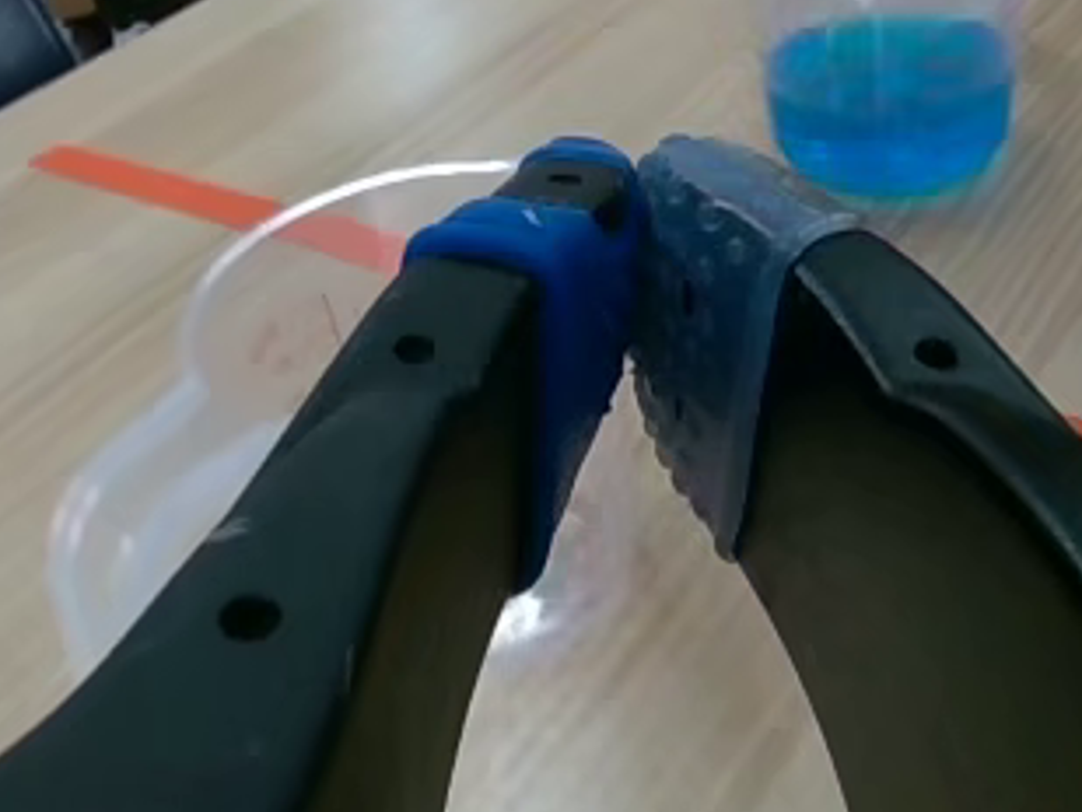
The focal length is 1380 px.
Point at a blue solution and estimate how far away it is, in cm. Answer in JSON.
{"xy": [891, 106], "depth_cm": 40.7}
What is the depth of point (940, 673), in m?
0.07
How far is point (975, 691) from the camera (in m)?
0.07
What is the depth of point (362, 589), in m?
0.06
